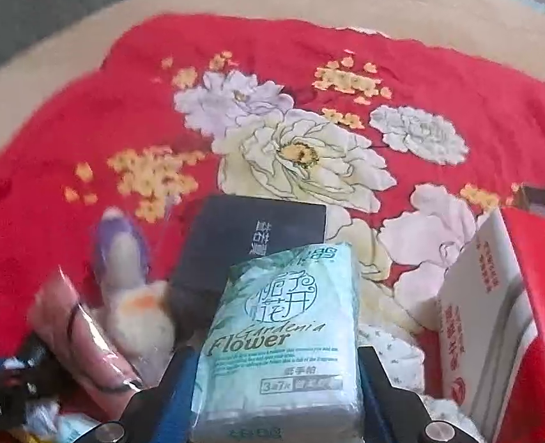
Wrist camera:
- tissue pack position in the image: 287,347
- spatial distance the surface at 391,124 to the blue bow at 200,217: Not in frame
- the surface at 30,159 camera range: 33.9 centimetres
